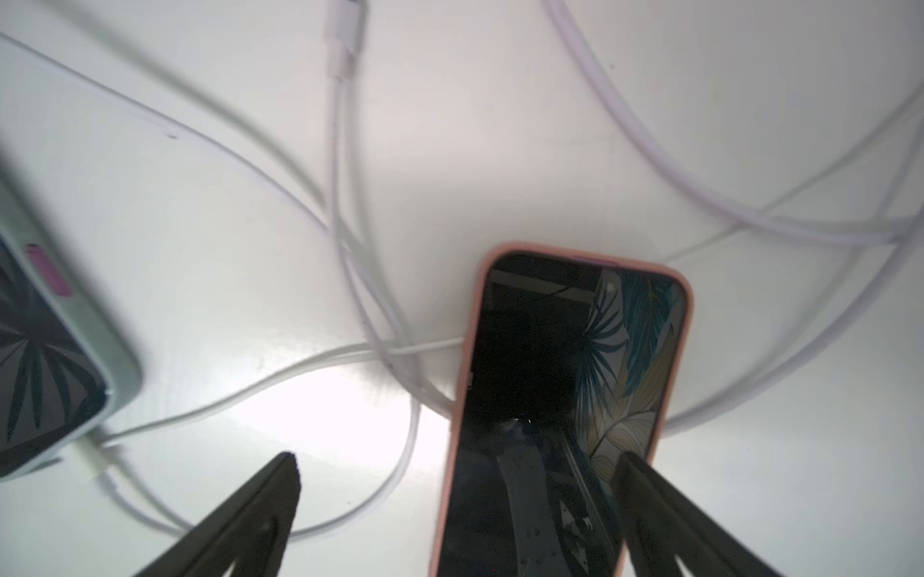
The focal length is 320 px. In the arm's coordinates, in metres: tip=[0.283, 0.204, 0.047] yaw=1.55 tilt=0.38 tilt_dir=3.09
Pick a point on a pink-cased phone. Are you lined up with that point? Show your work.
Pink-cased phone: at (564, 399)
Going straight down, the gripper lands at: (456, 427)
Offset right in the picture ≈ 0.039 m
Offset up in the picture ≈ 0.011 m
Picture right, in the arm's axes = (cos(yaw), sin(yaw)) = (cos(1.55), sin(1.55)) = (0.021, 1.000)
Picture up, in the arm's axes = (-sin(yaw), cos(yaw)) = (-1.000, 0.021)
Move = offset right × picture right + offset up × picture up = 0.039 × (0.021, 1.000) + 0.011 × (-1.000, 0.021) = (-0.010, 0.039) m
New position = tip + move = (0.283, 0.204) + (-0.010, 0.039) = (0.273, 0.243) m
Distance to move = √((-0.010)² + 0.039²) = 0.040 m
Lined up (within 0.02 m)? 0.040 ≥ 0.02, so no
